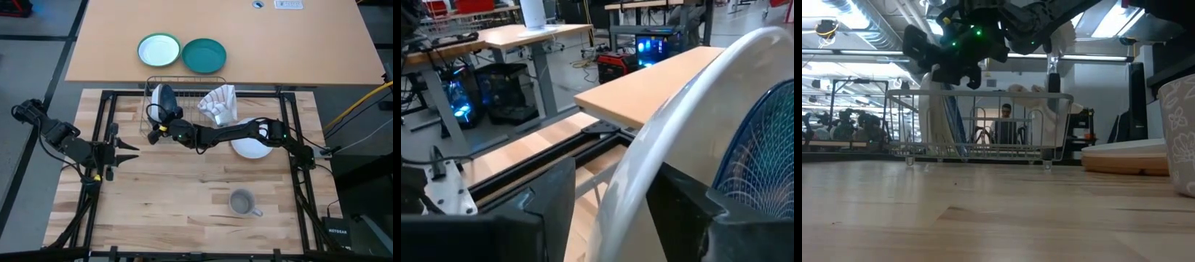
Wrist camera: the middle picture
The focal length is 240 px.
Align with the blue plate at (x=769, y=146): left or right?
Confirmed: right.
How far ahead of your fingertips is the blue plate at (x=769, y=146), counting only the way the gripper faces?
That'd be 2.4 centimeters.
